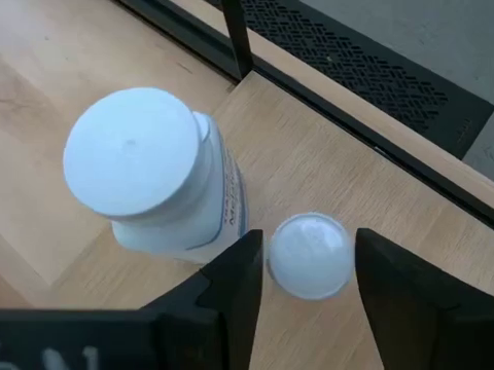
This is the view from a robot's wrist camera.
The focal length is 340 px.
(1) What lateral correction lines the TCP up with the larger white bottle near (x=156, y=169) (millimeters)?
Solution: left by 44 millimeters
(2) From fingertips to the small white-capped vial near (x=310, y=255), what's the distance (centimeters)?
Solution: 1.2 centimeters
